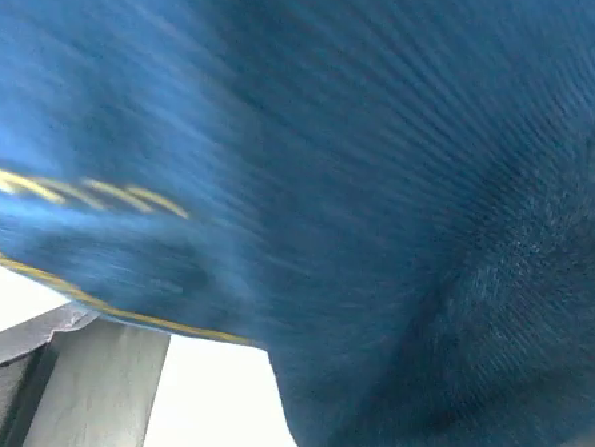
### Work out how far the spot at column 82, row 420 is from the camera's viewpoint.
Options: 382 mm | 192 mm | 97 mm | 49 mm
97 mm

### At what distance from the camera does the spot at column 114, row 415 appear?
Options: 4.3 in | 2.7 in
4.3 in

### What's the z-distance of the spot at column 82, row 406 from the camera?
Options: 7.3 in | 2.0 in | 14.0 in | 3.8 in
3.8 in

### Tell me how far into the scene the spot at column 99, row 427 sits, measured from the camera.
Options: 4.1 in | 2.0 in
4.1 in

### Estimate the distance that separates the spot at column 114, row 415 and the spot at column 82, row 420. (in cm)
1.3 cm.

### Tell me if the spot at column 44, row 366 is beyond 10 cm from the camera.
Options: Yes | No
No

